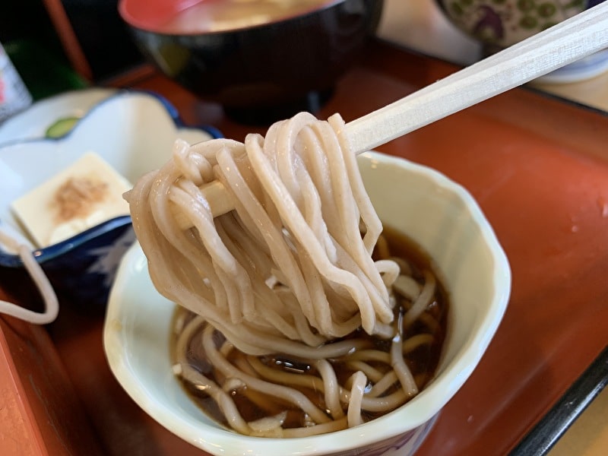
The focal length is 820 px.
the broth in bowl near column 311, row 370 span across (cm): 6.0
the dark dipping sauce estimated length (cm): 6.1
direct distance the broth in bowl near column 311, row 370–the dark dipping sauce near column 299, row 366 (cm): 0.3
